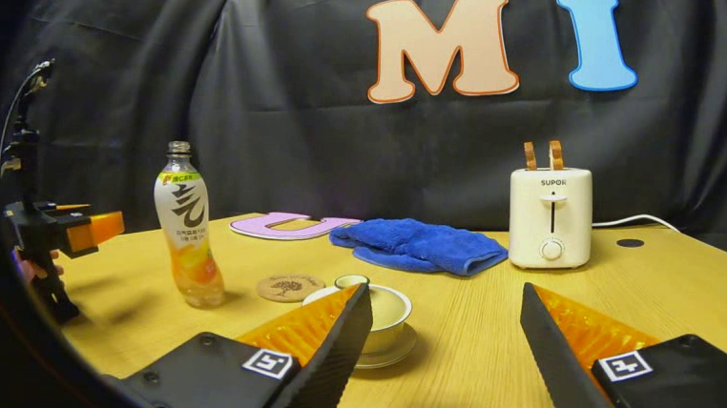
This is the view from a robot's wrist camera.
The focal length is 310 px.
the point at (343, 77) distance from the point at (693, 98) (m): 0.949
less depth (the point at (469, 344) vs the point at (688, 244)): point at (469, 344)
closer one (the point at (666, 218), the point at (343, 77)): point at (666, 218)
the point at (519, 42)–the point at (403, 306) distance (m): 0.702
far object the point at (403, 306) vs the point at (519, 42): point at (519, 42)
